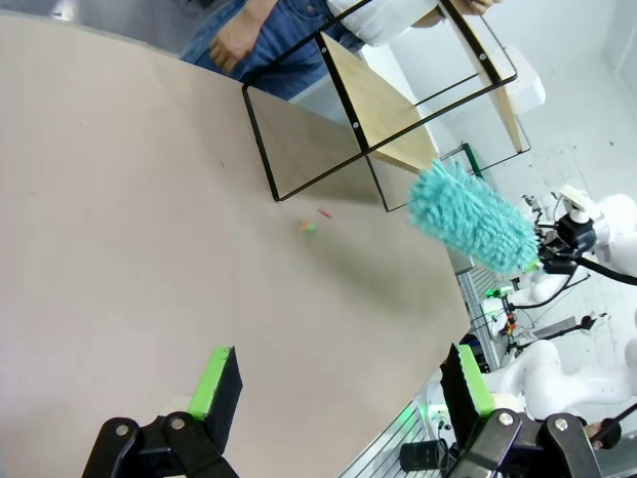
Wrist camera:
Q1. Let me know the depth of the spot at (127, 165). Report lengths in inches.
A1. 14.5

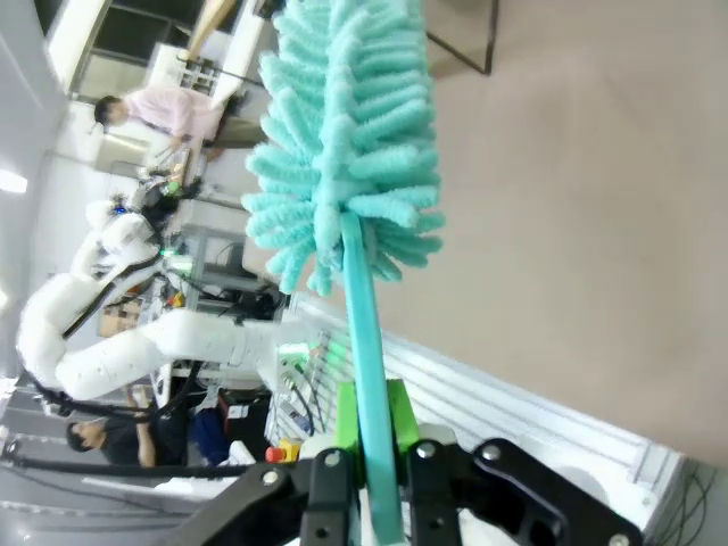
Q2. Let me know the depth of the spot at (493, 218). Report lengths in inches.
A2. 20.5

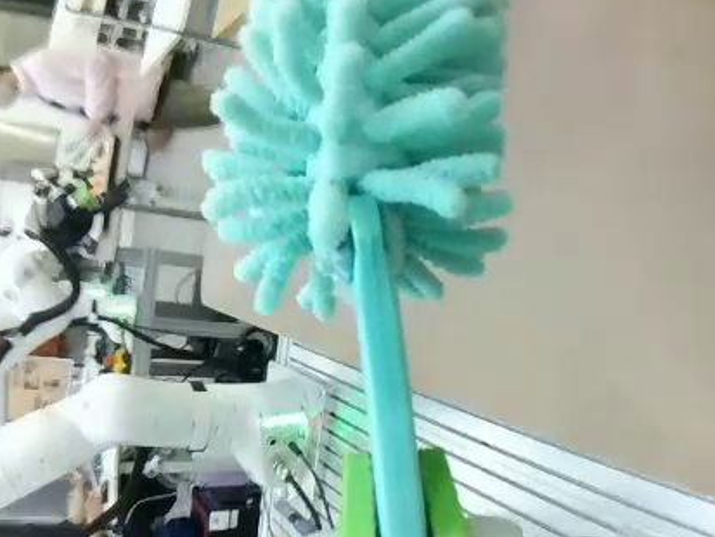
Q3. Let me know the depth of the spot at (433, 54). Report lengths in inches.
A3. 6.0

